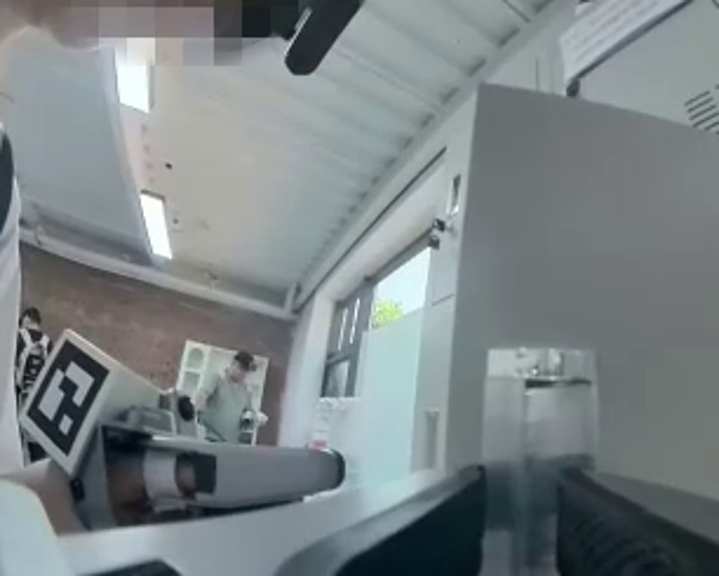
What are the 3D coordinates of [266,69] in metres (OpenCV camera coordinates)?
(-0.604, -1.207, 1.981)

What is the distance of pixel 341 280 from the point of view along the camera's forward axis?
12.580ft

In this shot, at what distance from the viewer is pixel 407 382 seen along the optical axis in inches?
93.07

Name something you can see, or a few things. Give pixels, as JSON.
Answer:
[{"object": "door", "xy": [703, 304]}]

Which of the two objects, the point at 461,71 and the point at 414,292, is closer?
the point at 461,71

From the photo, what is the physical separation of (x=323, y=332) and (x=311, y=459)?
13.465ft

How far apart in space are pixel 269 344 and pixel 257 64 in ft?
11.728

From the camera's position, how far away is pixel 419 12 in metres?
1.451

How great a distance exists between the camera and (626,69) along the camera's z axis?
1.008 feet

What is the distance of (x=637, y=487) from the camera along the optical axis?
6.8cm

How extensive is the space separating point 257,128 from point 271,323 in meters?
2.992

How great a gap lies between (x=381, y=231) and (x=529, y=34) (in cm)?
174.9

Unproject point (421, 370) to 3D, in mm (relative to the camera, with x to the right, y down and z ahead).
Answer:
(96, 135, 575)

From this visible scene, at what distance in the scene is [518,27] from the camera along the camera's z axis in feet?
4.387

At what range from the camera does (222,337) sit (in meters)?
4.804

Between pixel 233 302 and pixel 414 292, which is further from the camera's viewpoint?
pixel 233 302

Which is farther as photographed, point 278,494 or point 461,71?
point 461,71

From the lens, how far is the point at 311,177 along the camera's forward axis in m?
2.808
